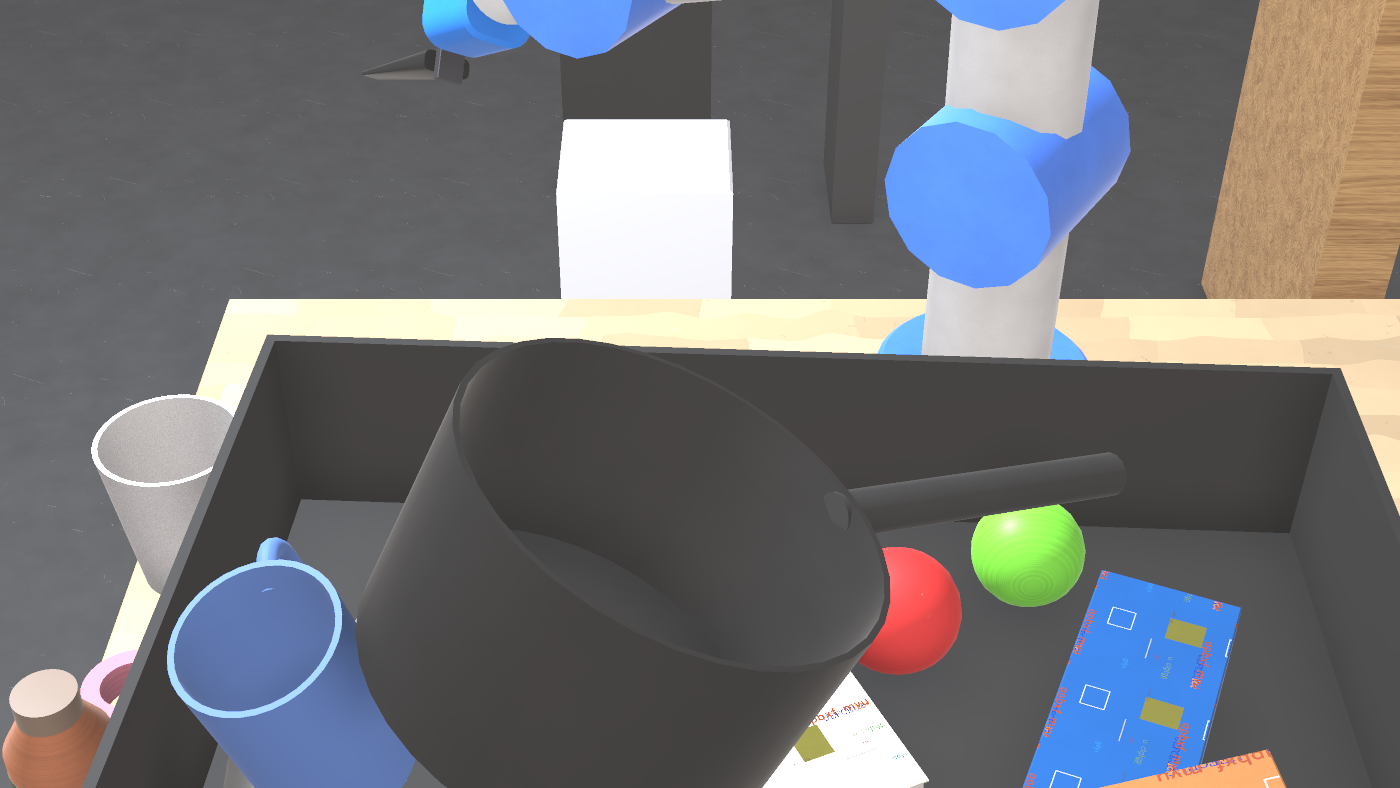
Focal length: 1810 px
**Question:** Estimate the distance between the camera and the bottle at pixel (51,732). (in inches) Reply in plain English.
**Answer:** That's 32.3 inches.

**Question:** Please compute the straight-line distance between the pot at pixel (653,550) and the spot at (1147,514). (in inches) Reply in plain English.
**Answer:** roughly 13.5 inches

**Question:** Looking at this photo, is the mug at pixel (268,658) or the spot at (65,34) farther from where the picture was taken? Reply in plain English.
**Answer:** I think the spot at (65,34).

